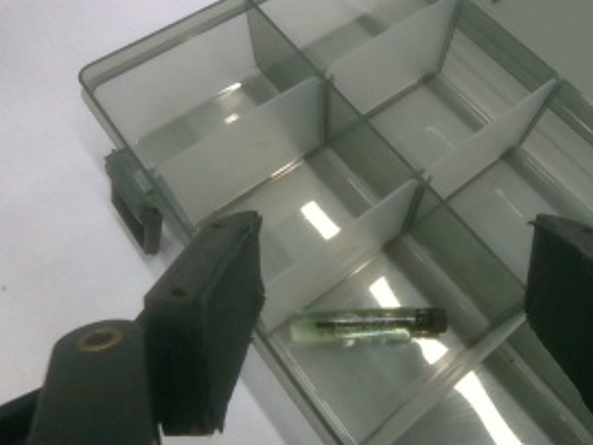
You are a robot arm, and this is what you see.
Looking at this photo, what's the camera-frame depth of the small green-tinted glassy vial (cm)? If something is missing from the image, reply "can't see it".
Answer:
15.9
